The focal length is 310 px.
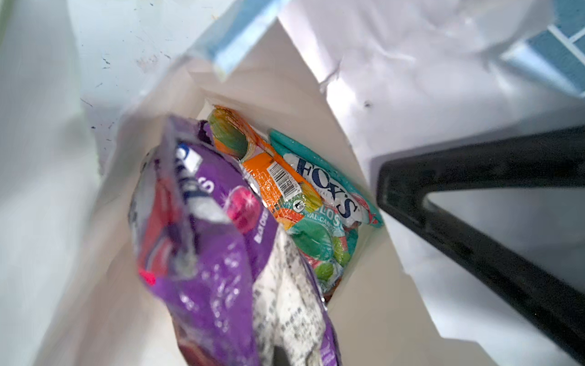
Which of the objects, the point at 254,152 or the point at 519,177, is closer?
the point at 519,177

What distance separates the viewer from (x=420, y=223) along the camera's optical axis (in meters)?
0.096

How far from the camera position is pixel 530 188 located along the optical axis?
3.21 inches

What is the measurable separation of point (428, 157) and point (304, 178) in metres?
0.169

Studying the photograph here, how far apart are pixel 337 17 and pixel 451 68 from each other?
0.100 ft

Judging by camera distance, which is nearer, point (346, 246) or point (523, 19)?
point (523, 19)

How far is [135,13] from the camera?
14.28 inches

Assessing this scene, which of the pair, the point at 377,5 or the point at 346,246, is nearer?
the point at 377,5

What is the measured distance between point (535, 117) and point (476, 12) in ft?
0.094

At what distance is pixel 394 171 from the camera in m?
0.098

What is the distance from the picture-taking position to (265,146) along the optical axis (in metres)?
0.246

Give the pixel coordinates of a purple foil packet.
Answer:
(211, 264)

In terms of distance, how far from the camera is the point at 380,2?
7.3 centimetres

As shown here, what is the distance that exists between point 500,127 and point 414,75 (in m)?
0.024

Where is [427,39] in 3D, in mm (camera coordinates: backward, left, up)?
(-77, -32, 32)

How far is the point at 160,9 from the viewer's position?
1.252 feet

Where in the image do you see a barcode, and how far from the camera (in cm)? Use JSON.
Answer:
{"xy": [275, 175], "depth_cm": 25.3}

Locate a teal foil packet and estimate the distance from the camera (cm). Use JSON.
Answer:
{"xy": [324, 211], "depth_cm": 26.9}

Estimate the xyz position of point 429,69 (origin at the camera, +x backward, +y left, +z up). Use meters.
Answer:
(-0.082, -0.034, 0.027)

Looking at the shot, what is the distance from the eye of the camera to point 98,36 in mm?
329
